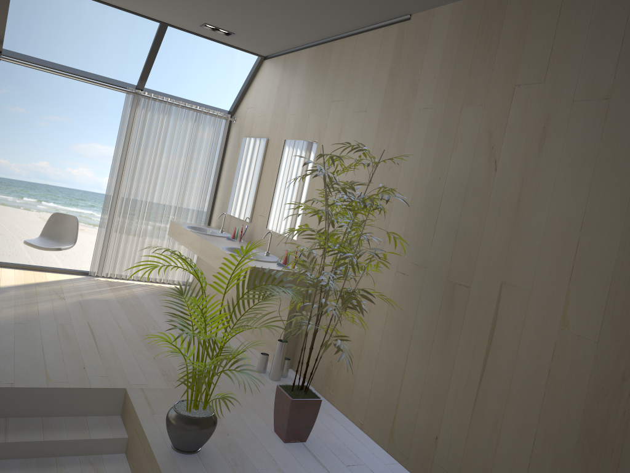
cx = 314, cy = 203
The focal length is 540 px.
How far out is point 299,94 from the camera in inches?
200

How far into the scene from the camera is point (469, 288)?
2.89 m

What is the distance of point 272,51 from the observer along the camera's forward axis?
5661mm

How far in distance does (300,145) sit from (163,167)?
202 centimetres

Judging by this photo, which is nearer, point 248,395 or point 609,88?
point 609,88

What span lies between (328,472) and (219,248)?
7.46ft

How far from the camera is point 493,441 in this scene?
8.54 feet

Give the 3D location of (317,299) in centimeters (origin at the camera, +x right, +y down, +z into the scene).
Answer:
(2, 74, 419)

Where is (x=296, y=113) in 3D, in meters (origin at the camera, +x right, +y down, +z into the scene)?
(-0.17, -0.84, 5.07)

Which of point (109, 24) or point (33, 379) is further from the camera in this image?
point (109, 24)

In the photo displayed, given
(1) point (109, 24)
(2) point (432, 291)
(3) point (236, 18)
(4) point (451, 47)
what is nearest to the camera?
(2) point (432, 291)

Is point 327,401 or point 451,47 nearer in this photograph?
point 451,47

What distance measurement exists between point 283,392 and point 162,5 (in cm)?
354

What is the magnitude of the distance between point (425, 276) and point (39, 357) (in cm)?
251

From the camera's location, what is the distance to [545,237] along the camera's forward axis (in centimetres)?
255

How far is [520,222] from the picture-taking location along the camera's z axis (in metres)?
2.69

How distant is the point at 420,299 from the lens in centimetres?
320

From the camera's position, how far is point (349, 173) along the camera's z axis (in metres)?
4.10

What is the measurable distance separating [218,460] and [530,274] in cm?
178

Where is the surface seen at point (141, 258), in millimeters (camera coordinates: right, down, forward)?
(-1949, 611, 6108)

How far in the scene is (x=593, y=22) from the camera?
2.53 metres

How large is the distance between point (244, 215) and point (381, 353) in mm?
2640

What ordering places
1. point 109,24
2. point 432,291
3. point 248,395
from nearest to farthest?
point 432,291 → point 248,395 → point 109,24
